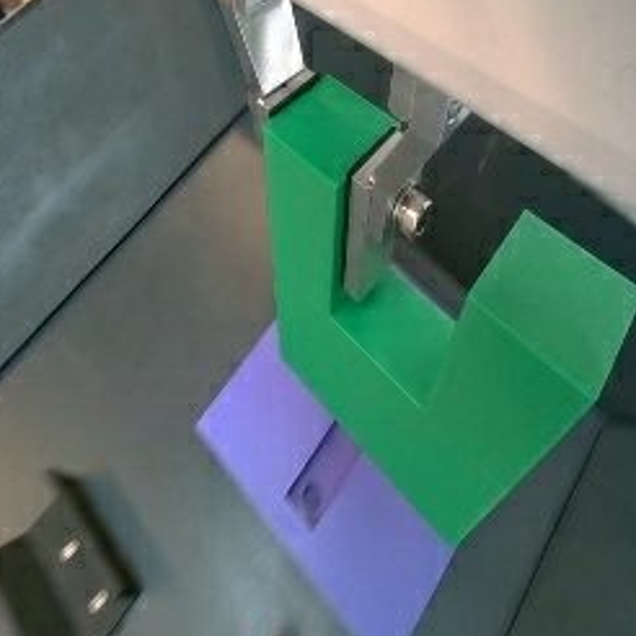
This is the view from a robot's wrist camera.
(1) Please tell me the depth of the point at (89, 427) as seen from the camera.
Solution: Estimated at 43.8cm.
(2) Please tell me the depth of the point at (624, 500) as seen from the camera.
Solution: Estimated at 37.0cm.
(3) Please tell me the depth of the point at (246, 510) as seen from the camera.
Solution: Estimated at 40.8cm.
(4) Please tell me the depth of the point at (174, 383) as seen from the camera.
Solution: Estimated at 45.2cm.
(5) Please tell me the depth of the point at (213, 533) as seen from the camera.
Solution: Estimated at 40.1cm.
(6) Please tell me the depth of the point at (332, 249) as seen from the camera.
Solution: Estimated at 13.2cm.
